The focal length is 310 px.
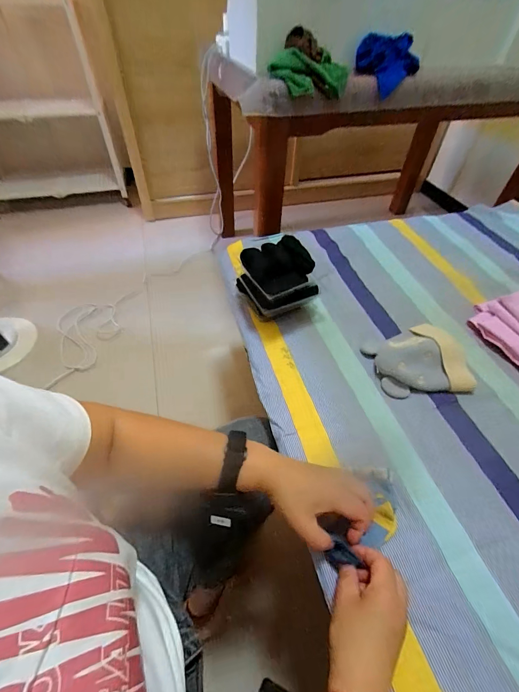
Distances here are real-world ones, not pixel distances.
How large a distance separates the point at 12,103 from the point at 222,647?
7.496 ft

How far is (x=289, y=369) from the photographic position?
1.809 ft

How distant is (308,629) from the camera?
653 mm

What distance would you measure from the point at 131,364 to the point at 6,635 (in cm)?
138.6

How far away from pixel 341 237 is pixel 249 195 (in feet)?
4.065

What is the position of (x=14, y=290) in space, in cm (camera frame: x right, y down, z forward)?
(-110.4, -24.9, 141.0)

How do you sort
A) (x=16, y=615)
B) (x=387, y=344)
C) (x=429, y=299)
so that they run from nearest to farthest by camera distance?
1. (x=16, y=615)
2. (x=387, y=344)
3. (x=429, y=299)

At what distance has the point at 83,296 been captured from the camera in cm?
142.6

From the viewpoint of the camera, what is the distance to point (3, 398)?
0.777 ft

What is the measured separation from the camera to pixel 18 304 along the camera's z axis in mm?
1355

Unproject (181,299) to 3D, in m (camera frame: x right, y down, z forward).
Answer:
(-0.366, -0.216, 1.463)

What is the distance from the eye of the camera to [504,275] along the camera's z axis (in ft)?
2.611

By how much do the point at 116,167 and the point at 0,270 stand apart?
90.7cm

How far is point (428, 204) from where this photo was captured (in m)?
1.988

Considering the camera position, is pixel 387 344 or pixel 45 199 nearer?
pixel 387 344

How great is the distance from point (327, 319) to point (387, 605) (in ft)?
1.476

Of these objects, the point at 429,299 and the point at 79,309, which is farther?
the point at 79,309

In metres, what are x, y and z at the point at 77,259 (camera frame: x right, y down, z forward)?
(-0.975, -0.461, 1.671)

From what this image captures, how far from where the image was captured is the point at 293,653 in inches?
24.62

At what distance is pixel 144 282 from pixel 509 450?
1402 mm

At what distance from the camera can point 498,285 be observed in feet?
2.576

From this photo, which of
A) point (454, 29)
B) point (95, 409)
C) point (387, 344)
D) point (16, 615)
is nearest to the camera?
point (16, 615)

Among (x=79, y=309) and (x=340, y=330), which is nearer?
(x=340, y=330)
